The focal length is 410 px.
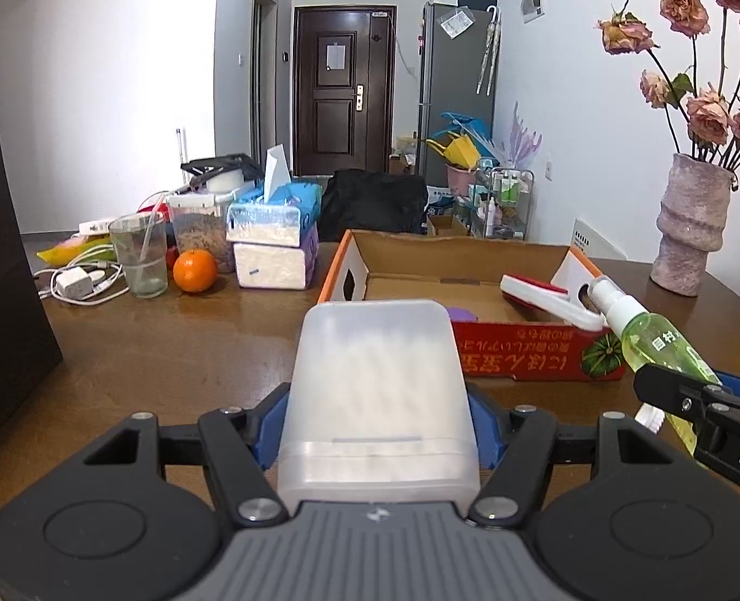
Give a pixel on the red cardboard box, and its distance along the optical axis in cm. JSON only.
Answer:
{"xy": [518, 358], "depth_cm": 36.7}

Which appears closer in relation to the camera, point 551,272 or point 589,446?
point 589,446

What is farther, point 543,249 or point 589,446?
point 543,249

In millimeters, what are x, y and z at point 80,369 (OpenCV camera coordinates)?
(-326, 79, 367)

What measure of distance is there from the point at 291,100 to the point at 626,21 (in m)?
4.625

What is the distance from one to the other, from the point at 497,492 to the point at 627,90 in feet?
4.949

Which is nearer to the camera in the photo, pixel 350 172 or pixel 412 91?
pixel 350 172

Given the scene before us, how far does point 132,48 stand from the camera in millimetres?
2124

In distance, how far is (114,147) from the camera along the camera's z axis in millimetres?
2482

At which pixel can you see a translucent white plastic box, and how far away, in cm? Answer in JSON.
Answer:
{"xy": [377, 380], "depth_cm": 11.1}

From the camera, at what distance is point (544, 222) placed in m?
1.891

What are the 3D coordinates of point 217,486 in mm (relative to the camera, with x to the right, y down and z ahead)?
(-29, 35, 67)

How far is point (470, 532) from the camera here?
54 mm

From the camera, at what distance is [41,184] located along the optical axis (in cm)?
260.8

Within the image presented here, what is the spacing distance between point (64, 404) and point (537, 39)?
246.3 centimetres

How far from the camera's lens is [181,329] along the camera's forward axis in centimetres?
45.4

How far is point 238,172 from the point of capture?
0.557m

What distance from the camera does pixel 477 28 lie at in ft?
8.042

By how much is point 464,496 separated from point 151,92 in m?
3.114

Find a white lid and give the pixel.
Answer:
(651,418)
